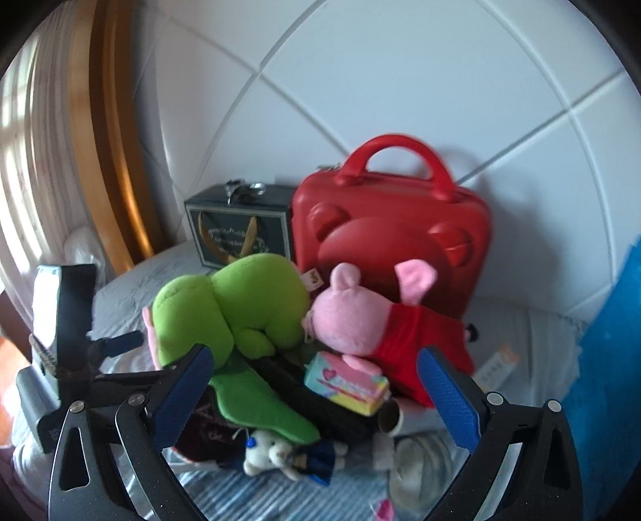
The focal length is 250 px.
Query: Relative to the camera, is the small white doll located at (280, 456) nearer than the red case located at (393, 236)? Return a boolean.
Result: true
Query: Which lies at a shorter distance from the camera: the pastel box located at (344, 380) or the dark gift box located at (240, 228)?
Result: The pastel box sits closer.
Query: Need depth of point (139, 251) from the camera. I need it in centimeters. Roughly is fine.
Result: Maybe 72 cm.
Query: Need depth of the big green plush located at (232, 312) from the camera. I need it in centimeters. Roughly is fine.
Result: Around 26 cm.
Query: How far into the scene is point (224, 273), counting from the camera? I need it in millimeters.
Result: About 272 mm.
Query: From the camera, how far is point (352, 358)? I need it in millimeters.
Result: It's roughly 233 mm from the lens.
